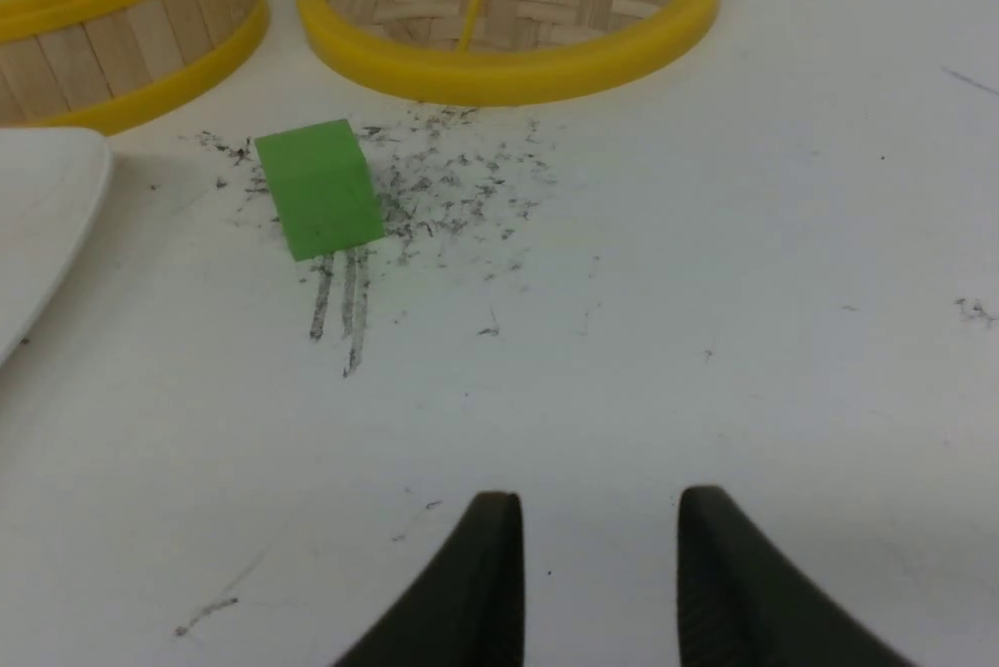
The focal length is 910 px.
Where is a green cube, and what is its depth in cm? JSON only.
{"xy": [318, 187], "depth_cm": 32.5}
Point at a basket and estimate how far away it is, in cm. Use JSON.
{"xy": [76, 54], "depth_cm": 38.6}
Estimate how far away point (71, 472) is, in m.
0.272
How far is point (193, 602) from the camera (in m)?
0.239
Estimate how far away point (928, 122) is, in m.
0.388
